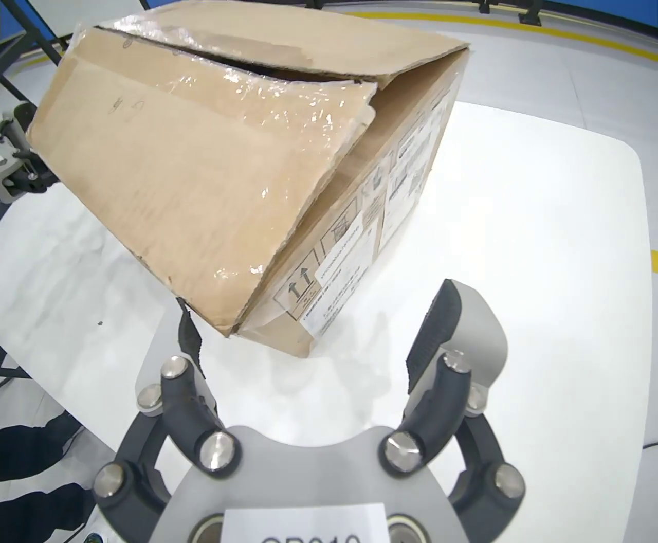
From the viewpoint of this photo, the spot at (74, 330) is 31.1 cm away.
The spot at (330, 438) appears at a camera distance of 23.2 cm.
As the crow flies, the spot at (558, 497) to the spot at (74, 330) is 54.6 cm.
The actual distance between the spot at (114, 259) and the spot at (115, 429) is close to 21.8 cm.
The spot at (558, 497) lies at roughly 18.4 cm from the camera.
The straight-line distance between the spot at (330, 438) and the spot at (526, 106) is 170.2 cm.
